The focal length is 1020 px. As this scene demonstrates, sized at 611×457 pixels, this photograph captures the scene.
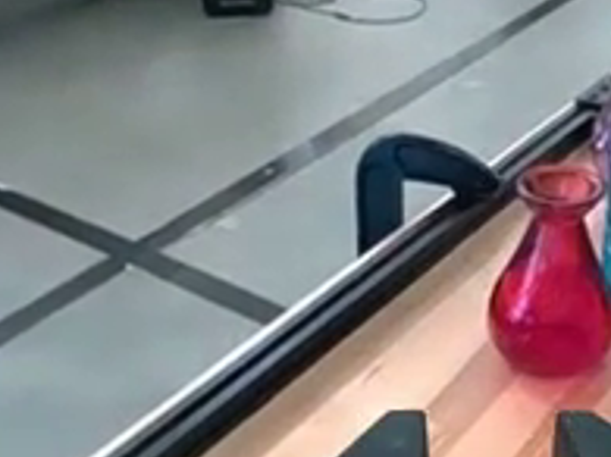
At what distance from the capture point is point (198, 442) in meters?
0.49

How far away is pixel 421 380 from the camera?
0.53 meters

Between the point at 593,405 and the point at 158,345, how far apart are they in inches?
62.70

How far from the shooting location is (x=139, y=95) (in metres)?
3.09

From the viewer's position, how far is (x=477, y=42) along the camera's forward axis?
3308 millimetres

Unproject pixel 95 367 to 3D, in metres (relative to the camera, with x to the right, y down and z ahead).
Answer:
(-0.394, 0.267, 1.971)

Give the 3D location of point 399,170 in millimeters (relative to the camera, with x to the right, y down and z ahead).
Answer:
(63, -38, 671)

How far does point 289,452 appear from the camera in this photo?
1.601 feet

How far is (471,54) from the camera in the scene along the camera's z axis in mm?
3204

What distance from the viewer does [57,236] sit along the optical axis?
2423 mm

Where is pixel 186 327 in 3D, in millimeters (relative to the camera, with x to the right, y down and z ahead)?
(-234, 200, 2070)

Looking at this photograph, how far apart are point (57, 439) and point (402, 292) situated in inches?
53.02

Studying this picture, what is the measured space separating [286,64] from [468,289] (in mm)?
2705

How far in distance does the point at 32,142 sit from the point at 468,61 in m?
1.32

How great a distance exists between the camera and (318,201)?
2473 mm

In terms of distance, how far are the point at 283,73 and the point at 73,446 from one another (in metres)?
1.66

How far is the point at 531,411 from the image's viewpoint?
0.50m
